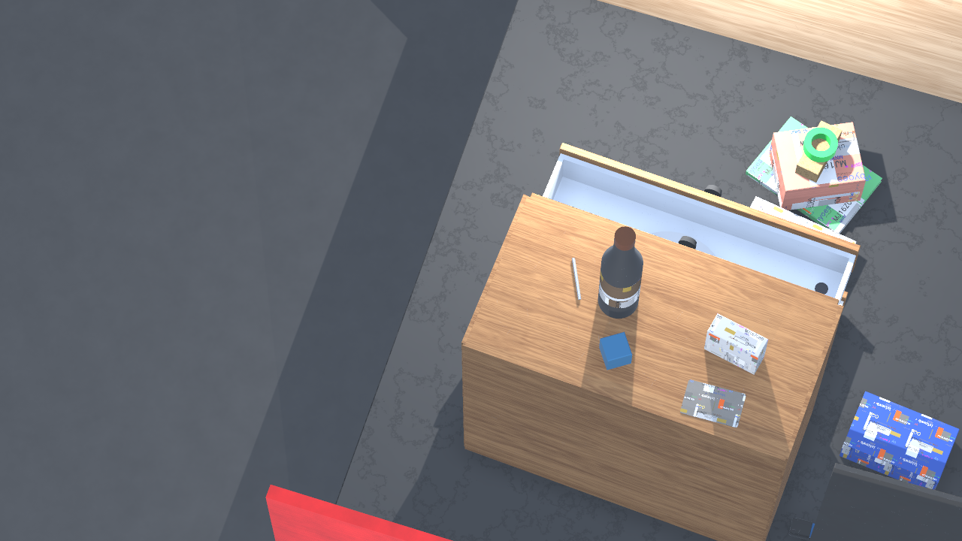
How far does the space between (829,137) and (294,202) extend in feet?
4.16

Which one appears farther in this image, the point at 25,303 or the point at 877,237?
the point at 25,303

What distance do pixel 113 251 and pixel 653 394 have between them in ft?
5.40

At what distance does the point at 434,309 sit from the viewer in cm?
466.4

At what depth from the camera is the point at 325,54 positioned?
5616 mm

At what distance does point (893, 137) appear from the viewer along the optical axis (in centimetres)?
478.6

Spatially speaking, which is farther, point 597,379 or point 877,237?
point 877,237

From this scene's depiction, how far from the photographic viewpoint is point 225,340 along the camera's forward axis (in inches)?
211.63

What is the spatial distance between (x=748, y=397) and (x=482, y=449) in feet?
1.89

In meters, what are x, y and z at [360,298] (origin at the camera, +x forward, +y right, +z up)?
(5.408, -0.230, -0.054)

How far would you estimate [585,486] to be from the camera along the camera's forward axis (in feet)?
14.80

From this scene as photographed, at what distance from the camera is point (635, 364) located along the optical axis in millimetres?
4143

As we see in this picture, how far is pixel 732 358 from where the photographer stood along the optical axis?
4.13 metres

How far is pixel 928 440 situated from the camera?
14.797ft

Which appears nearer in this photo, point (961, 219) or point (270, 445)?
point (961, 219)

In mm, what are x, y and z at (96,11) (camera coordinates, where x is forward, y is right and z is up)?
(5655, -765, 516)

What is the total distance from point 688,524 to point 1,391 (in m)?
1.50
